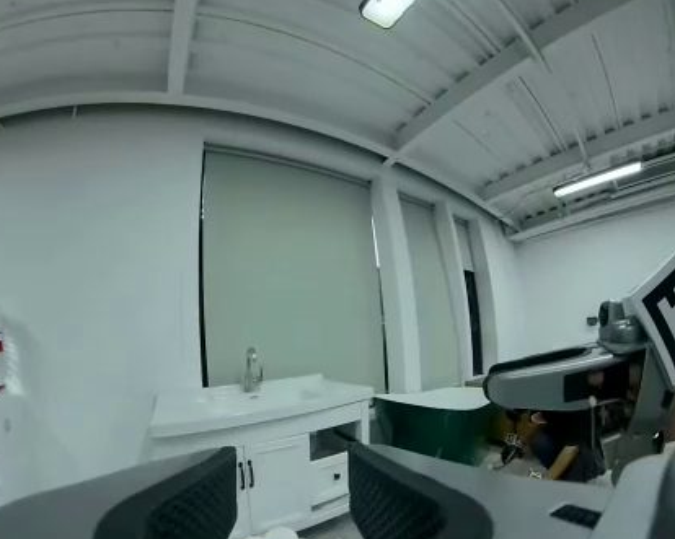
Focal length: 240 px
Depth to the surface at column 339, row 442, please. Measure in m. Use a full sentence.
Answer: The camera sees the surface at column 339, row 442 at a depth of 1.11 m.
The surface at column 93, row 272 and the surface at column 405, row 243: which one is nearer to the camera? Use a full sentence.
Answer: Of the surface at column 93, row 272 and the surface at column 405, row 243, the lower depth value goes to the surface at column 93, row 272.
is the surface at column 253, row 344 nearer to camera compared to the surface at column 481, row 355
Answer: Yep.
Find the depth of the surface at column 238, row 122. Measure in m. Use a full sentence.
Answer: Looking through the camera, the surface at column 238, row 122 is about 1.70 m away.
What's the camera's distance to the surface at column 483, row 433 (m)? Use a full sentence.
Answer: The surface at column 483, row 433 is at a depth of 1.40 m.
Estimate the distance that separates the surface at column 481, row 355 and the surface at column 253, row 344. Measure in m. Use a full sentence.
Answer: Between the surface at column 481, row 355 and the surface at column 253, row 344, the distance is 3.15 m.
